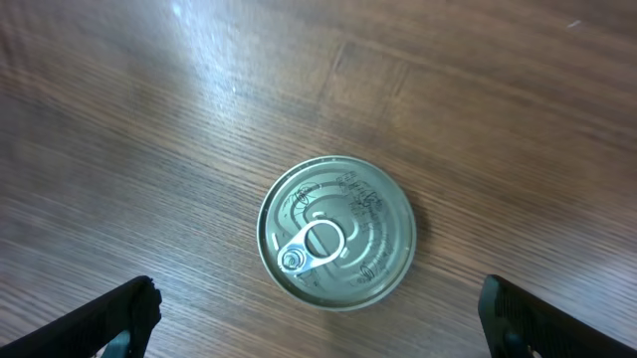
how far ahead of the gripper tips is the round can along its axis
about 2.4 in
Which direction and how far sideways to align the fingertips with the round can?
right: 0.4 in
